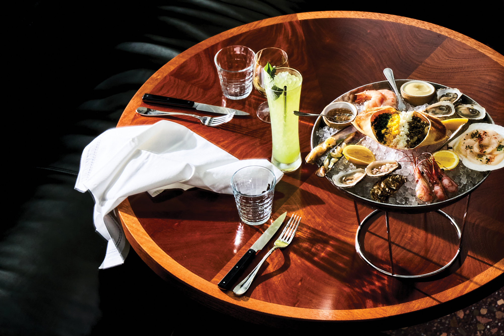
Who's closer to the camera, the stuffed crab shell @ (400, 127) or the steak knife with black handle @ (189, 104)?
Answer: The stuffed crab shell.
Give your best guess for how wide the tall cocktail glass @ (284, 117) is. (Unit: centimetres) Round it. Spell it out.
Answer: Five centimetres.
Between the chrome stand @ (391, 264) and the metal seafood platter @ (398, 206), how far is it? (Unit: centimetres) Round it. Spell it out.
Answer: Twelve centimetres.
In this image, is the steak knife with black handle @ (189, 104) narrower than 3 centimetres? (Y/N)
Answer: Y.
